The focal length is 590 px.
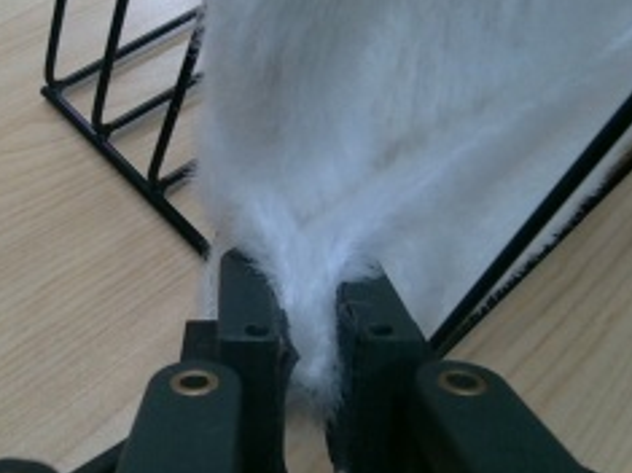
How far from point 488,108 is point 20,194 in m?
0.145

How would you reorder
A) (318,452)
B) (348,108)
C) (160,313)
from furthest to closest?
1. (160,313)
2. (318,452)
3. (348,108)

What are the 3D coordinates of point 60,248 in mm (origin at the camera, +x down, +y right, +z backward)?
(4, -78, -170)

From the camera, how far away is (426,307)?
0.116 meters

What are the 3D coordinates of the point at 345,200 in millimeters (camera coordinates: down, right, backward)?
(-6, 5, -101)

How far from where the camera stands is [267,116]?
9.4cm

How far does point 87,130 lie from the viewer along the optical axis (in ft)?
0.629

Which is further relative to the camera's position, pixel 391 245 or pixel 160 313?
pixel 160 313

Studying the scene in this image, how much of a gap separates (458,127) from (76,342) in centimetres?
11.3

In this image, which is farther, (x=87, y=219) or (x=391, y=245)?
(x=87, y=219)

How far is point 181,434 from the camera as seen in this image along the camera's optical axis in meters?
0.060

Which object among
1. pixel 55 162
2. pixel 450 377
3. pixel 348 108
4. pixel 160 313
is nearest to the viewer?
pixel 450 377

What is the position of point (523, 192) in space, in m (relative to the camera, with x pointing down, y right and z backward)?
(-0.008, 0.036, -0.108)

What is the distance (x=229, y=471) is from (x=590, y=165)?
6.8 cm

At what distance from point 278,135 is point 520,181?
0.044 m

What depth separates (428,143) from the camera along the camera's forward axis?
0.344 feet

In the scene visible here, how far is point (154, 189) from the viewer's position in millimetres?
181

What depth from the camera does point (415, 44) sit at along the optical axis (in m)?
0.101

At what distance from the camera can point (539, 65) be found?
10.6 cm

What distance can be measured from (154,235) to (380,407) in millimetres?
117

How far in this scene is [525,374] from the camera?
0.165 m

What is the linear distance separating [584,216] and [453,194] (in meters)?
0.112

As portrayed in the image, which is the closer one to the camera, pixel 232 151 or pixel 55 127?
pixel 232 151
